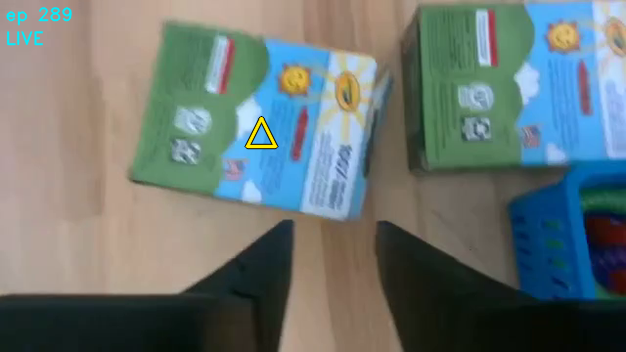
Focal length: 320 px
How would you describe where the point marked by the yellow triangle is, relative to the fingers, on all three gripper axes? left by 3.1 cm, up by 2.6 cm, forward by 3.7 cm
